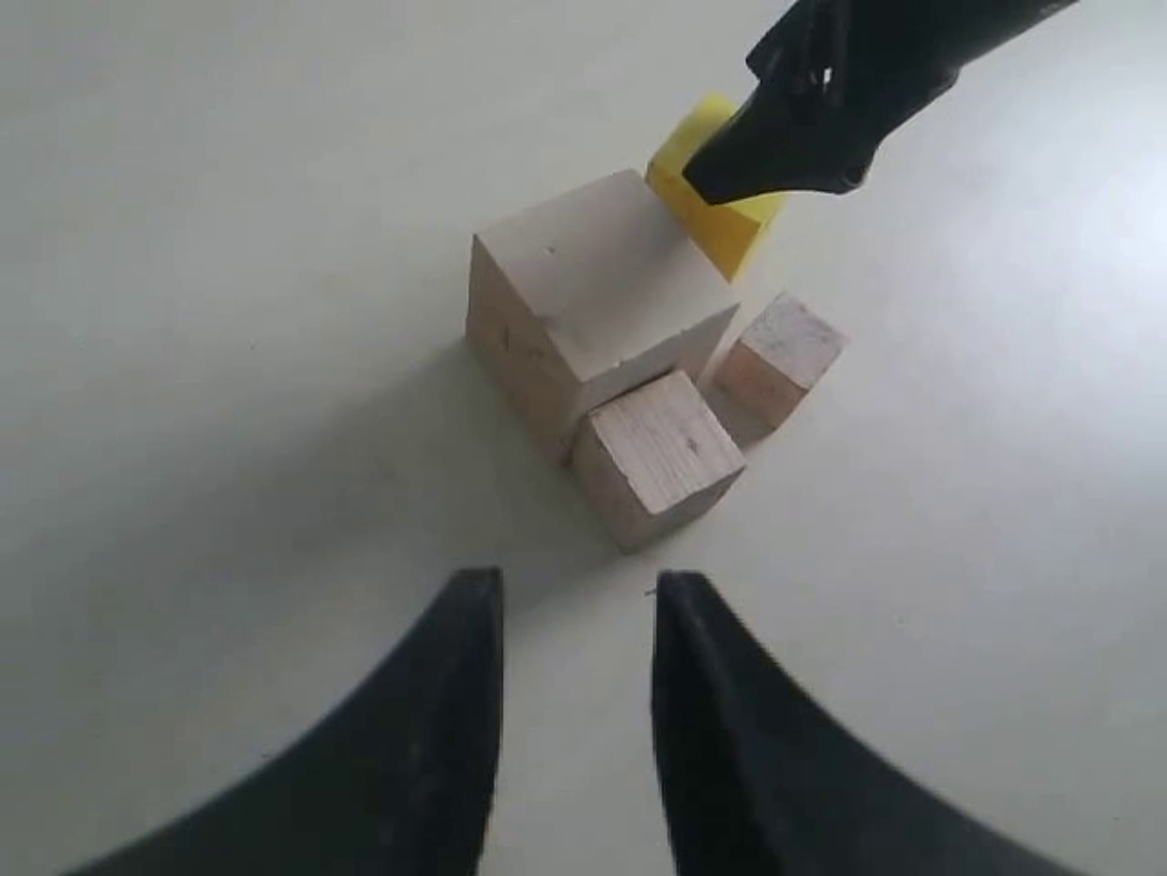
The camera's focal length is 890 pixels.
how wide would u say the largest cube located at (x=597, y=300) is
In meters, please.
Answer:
about 0.108 meters
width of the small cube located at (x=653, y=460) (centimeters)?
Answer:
about 6.5 centimeters
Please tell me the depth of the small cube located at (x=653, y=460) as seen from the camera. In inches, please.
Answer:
about 14.2 inches
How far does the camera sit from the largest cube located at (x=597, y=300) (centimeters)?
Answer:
about 35.4 centimeters
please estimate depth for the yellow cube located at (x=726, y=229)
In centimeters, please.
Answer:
about 42.2 centimeters
